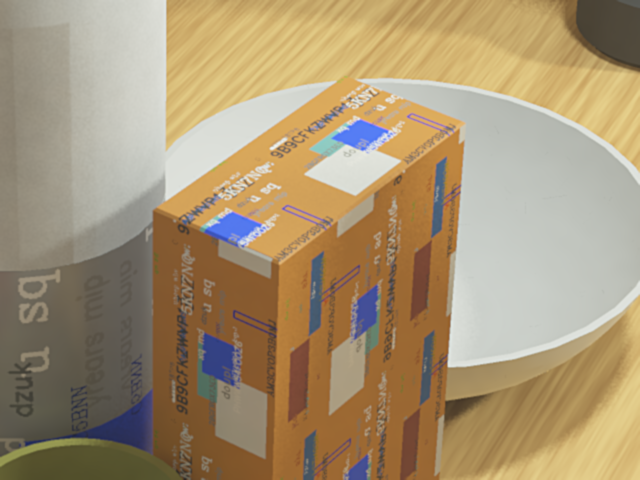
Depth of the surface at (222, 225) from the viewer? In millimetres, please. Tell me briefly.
I'd say 740 millimeters.
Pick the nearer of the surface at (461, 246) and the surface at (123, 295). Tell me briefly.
The surface at (123, 295) is nearer the lens.
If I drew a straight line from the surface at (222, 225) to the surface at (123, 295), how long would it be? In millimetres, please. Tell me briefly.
~62 millimeters
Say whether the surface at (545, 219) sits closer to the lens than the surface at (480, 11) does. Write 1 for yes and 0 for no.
1
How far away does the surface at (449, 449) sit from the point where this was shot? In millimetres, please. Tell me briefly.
Maybe 958 millimeters.
